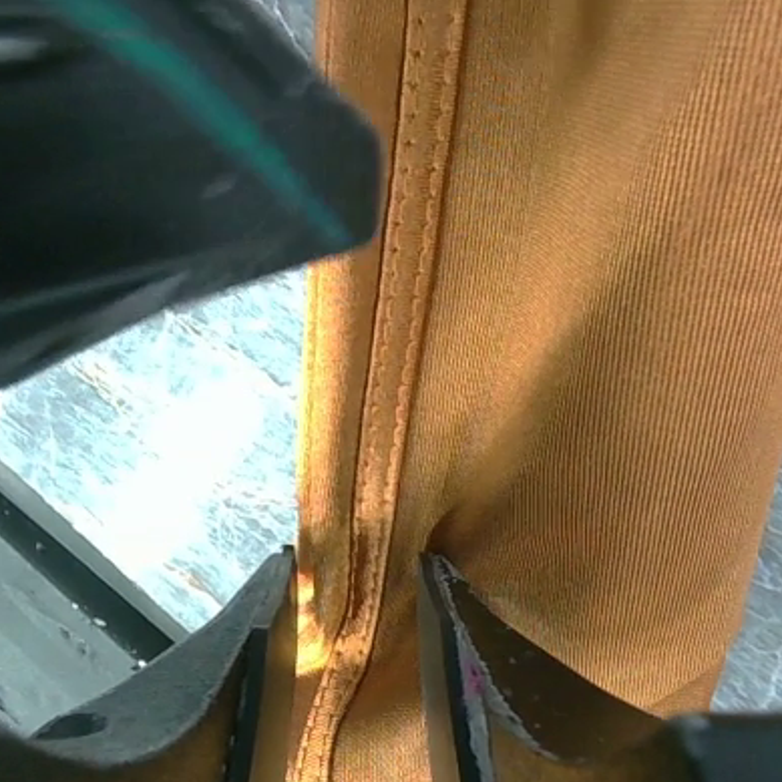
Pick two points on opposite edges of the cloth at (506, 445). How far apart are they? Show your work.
Real span ≈ 7.7 cm
Edges: (301, 437), (781, 457)
Span in pixels = sqrt((781 - 301)^2 + (457 - 437)^2) = 480 px
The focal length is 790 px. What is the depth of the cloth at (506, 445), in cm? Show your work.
Distance = focal length * real span / span in pixels = 790 * 7.7 / 480 = 12.7 cm
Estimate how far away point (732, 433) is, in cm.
11.6
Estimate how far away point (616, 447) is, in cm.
12.1
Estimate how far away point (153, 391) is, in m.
0.166
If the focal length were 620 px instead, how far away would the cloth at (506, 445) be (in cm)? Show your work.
Distance = focal length * real span / span in pixels = 620 * 7.7 / 480 = 9.9 cm
